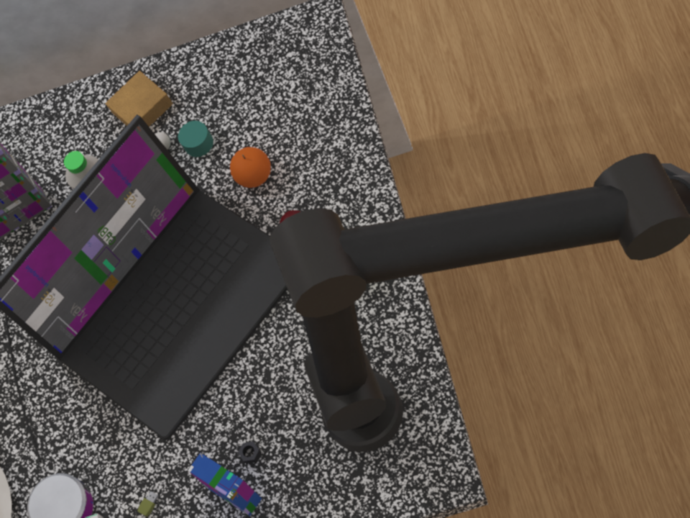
the cylinder at (x=195, y=139) camera range ... 2.2 metres.
the laptop at (x=144, y=282) camera range ... 2.1 metres.
the box at (x=225, y=484) camera range ... 1.9 metres.
point (x=148, y=383) camera range ... 2.1 metres.
point (x=674, y=221) camera range ... 1.6 metres.
point (x=467, y=198) camera range ... 2.8 metres.
